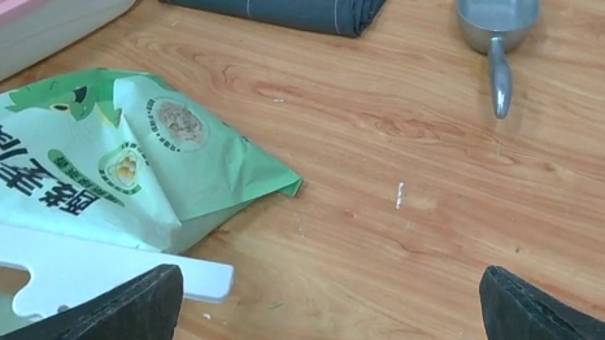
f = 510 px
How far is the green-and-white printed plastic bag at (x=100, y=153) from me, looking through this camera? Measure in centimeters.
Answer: 34.3 cm
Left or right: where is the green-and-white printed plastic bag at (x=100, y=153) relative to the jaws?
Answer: Left
